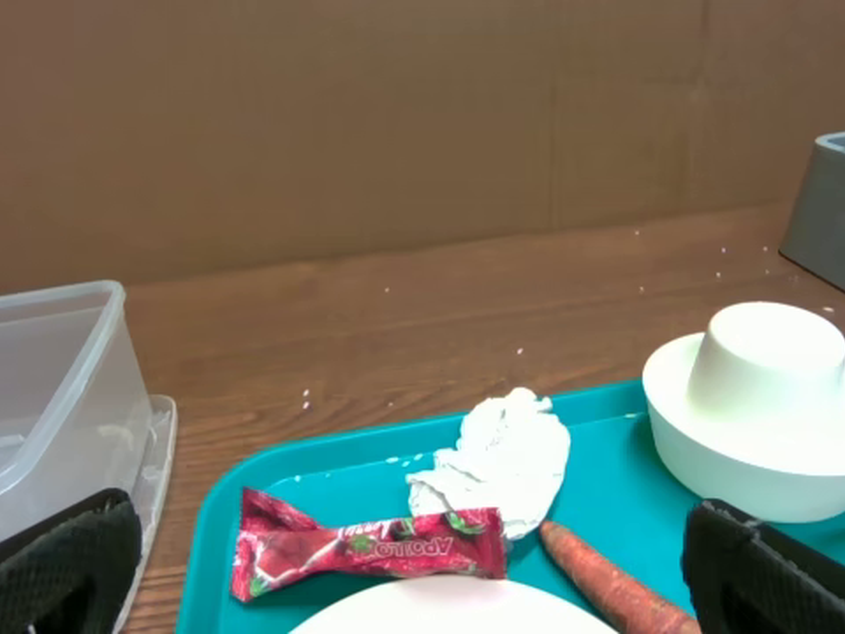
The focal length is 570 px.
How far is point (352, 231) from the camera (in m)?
0.613
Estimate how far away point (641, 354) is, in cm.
40.4
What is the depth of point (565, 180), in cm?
60.2
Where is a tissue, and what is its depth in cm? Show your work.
Location: (500, 472)
Edge pixels: (460, 437), (543, 518)
Size in the image = sqrt((543 - 460)^2 + (518 - 437)^2) = 116 px
Real size ≈ 6.0 cm
Distance from the camera = focal length * real size / size in the image = 570 * 6.0 / 116 = 29.5 cm
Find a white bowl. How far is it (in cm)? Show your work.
Location: (782, 425)
Edge pixels: (692, 489), (843, 341)
Size in the image = sqrt((843 - 692)^2 + (489 - 341)^2) = 211 px
Real size ≈ 10.0 cm
Distance from the camera = focal length * real size / size in the image = 570 * 10.0 / 211 = 27.0 cm
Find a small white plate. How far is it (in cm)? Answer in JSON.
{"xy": [440, 604], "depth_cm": 24.6}
